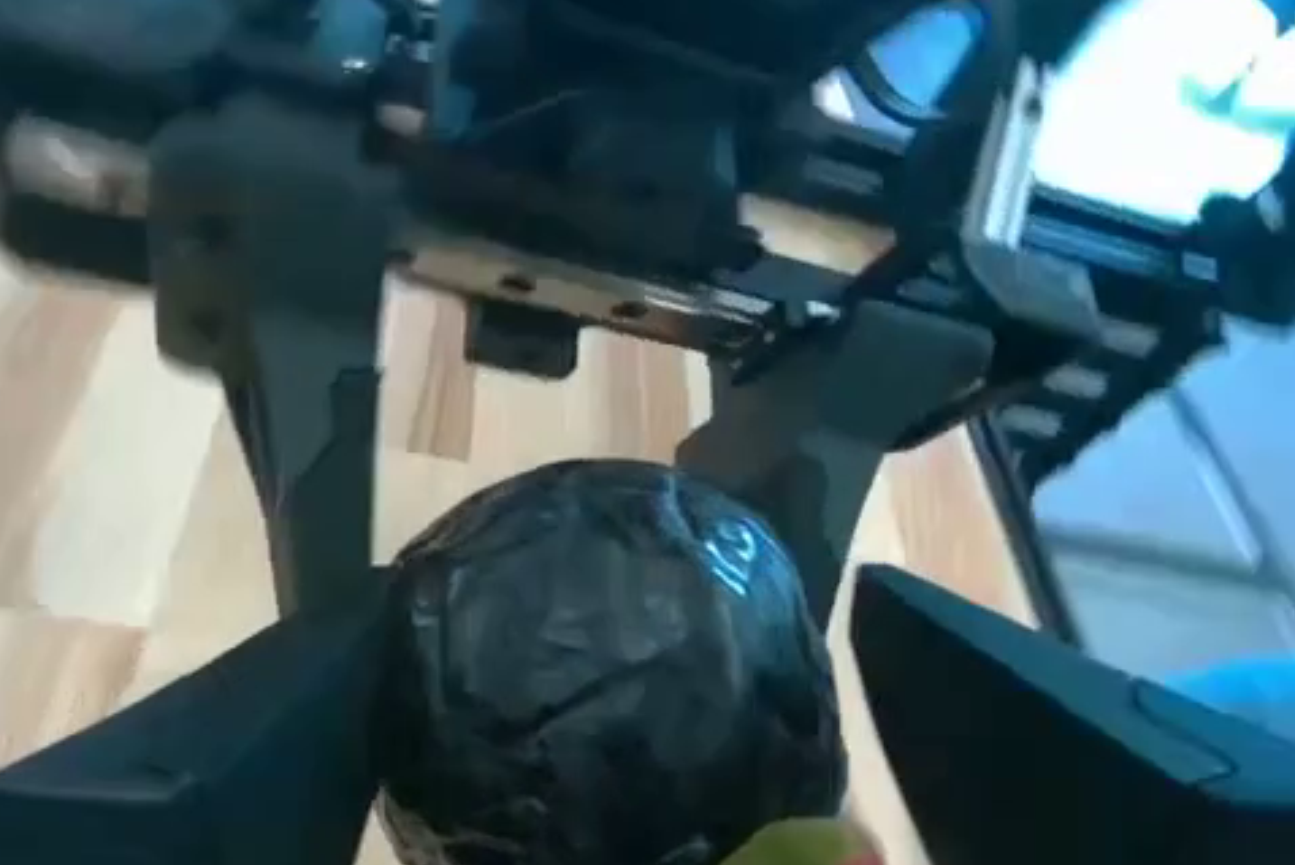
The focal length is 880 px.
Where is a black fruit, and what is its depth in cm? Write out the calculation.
Position in the image: (600, 687)
Opposite edges: (391, 690), (833, 690)
Span in the image = 833 - 391 = 442 px
True span ≈ 5.0 cm
Distance = focal length * true span / span in the image = 880 * 5.0 / 442 = 10.0 cm
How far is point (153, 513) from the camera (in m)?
0.277
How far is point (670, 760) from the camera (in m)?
0.091
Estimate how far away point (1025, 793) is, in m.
0.073
